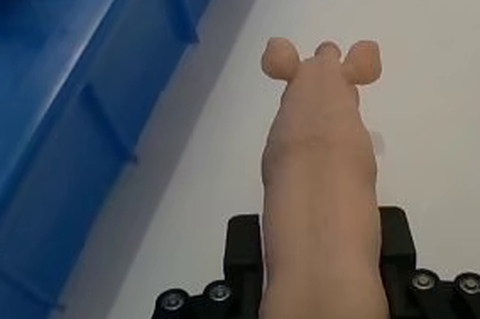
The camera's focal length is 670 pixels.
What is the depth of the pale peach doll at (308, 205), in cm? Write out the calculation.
True size ≈ 2.7 cm
Edges: (262, 205), (377, 205)
Size in the image = 377 - 262 = 115 px
Depth = focal length × true size / size in the image = 670 × 2.7 / 115 = 15.7 cm
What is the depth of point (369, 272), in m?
0.149
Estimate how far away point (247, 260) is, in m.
0.156
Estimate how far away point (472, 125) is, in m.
0.214
